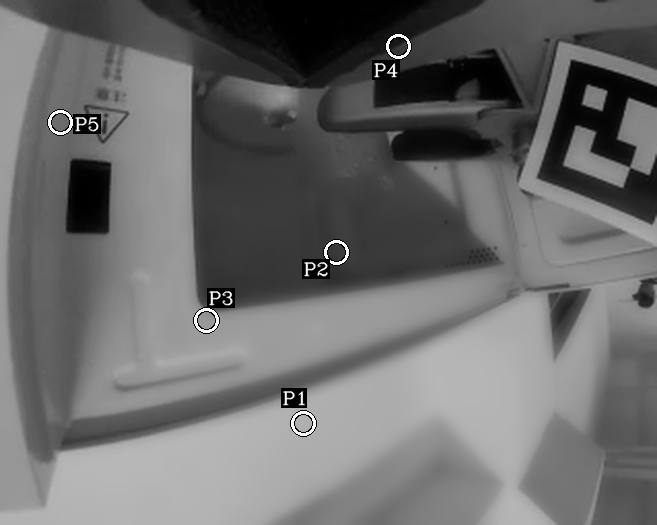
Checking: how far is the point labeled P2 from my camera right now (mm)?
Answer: 452 millimeters
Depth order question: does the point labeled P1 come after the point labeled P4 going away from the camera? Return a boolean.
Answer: True
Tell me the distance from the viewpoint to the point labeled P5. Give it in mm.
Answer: 59 millimeters
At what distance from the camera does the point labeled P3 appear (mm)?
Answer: 91 millimeters
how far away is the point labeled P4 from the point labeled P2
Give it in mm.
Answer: 394 millimeters
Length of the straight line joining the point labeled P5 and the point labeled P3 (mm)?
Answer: 71 millimeters
